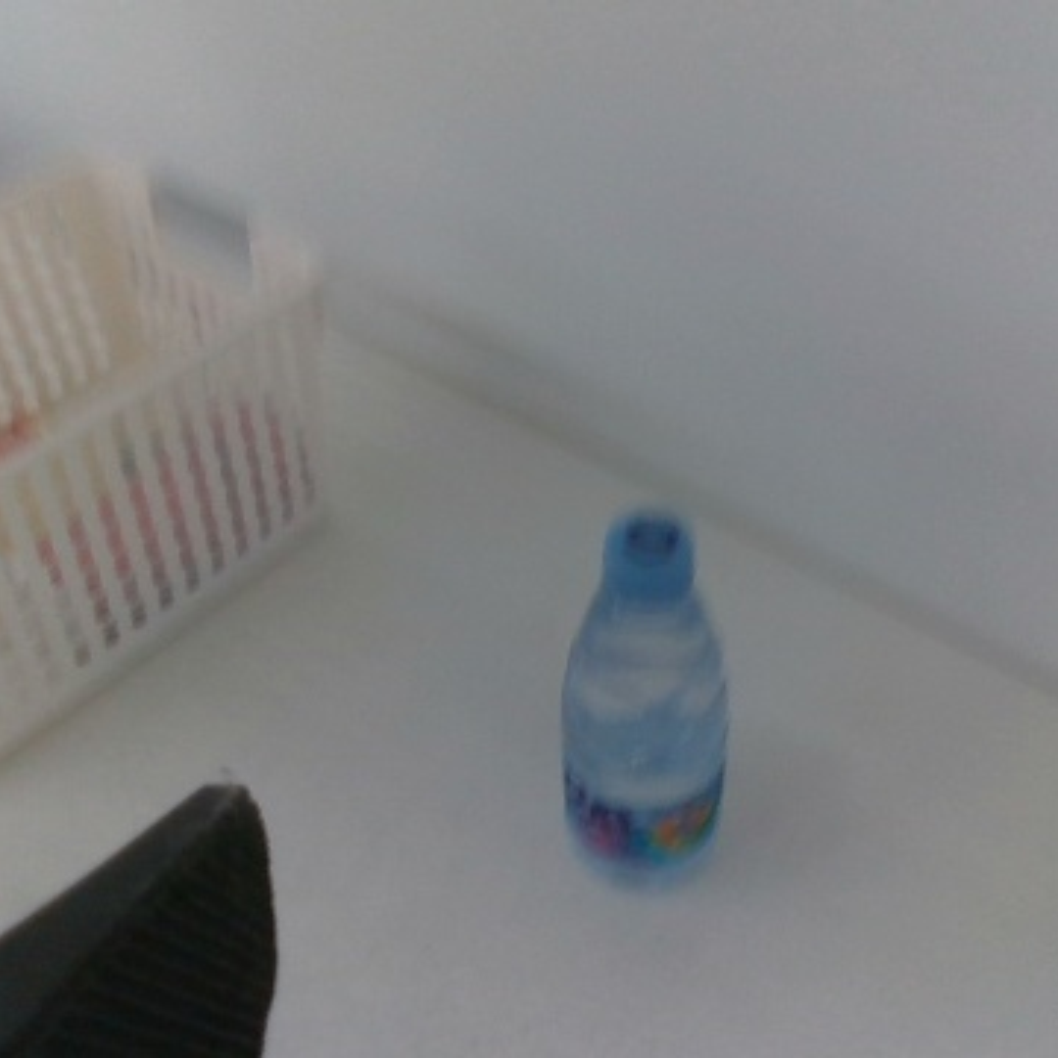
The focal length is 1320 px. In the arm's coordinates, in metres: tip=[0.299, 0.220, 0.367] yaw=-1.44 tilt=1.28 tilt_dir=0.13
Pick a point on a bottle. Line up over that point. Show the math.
Bottle: pixel (645, 706)
Where the gripper would land: below the picture
Offset right in the picture ≈ 0.009 m
Offset up in the picture ≈ 0.266 m
Picture right, in the arm's axes = (cos(yaw), sin(yaw)) = (cos(-1.44), sin(-1.44)) = (0.130, -0.991)
Picture up, in the arm's axes = (-sin(yaw), cos(yaw)) = (0.991, 0.130)
Move = offset right * picture right + offset up * picture up = 0.009 * (0.130, -0.991) + 0.266 * (0.991, 0.130) = (0.265, 0.026) m
New position = tip + move = (0.299, 0.220) + (0.265, 0.026) = (0.564, 0.246) m
Length of the move = sqrt(0.265^2 + 0.026^2) = 0.266 m
Already lined up (within 0.02 m)? 0.266 >= 0.02, so no
